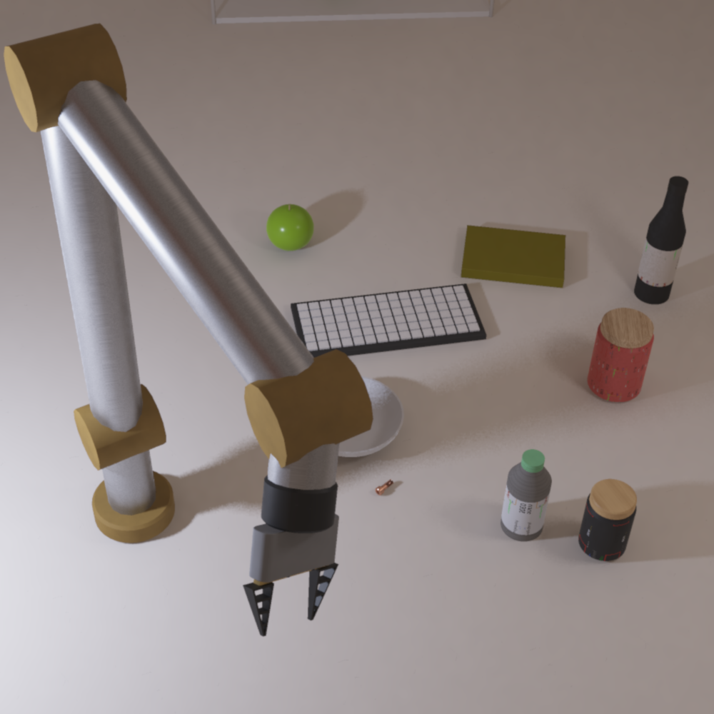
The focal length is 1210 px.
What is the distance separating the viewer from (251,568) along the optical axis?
113.6 centimetres

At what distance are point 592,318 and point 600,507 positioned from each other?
0.502 meters

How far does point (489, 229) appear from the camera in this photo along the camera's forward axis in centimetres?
213.9

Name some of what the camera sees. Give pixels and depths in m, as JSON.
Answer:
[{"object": "box", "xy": [514, 256], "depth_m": 2.085}, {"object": "jar", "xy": [607, 520], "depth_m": 1.585}]

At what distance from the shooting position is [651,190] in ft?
7.431

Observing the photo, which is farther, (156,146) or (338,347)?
(338,347)

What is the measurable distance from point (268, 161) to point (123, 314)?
97.5cm

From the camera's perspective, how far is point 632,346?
1.780 meters

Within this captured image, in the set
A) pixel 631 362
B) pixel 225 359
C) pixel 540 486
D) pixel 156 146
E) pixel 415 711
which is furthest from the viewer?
pixel 225 359

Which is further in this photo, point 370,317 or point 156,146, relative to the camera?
point 370,317

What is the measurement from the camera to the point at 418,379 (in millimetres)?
1894

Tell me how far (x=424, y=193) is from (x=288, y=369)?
119.2 cm

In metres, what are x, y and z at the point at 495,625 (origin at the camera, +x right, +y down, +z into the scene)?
(0.181, 0.350, 1.569)

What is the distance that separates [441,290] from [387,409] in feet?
0.958

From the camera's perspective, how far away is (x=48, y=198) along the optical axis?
221.7 centimetres

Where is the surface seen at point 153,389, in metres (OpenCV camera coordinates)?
(-0.316, 0.050, 1.868)

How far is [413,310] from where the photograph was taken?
6.515 ft

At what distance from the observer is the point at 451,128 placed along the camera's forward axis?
2407 millimetres
